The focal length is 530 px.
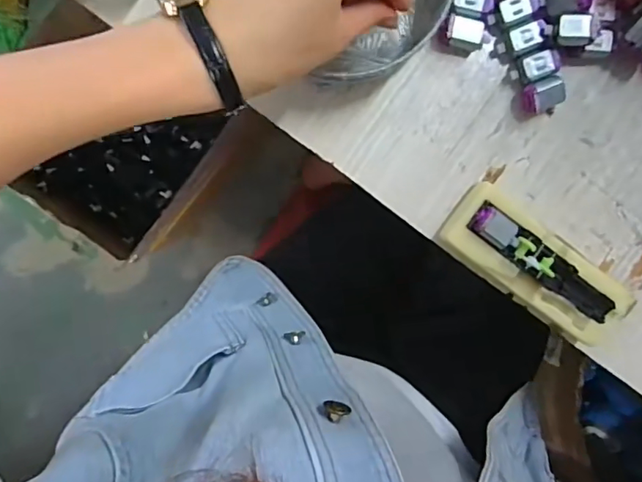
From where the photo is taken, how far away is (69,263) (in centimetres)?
110.6

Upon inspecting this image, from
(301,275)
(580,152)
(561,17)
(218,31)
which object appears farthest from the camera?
(301,275)

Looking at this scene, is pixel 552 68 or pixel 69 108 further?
pixel 552 68

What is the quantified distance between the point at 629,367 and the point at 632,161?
154 mm

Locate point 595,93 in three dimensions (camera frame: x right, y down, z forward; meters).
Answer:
(0.198, -0.105, 0.367)

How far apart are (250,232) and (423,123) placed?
0.771 metres

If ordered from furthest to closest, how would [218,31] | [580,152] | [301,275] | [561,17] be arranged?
[301,275] → [580,152] → [561,17] → [218,31]

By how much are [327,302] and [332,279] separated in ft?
0.084

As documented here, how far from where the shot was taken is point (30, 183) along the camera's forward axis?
0.761 m

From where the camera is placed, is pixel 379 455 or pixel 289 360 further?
pixel 289 360

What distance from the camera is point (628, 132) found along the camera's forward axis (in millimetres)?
369

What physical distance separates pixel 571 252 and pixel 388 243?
0.214 m

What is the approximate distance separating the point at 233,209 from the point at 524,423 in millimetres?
764

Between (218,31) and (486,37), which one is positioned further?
(486,37)

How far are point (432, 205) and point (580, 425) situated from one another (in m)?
0.587

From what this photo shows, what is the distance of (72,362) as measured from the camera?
1115 mm

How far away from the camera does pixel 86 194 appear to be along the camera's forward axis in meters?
0.788

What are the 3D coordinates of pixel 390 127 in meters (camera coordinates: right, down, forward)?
(0.051, -0.079, 0.369)

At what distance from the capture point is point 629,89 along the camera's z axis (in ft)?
1.208

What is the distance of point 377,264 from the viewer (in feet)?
1.814

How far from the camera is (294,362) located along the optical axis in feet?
1.195

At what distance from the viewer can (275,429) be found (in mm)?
270

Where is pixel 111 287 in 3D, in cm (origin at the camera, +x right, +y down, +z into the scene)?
(-41.8, 9.7, 110.4)
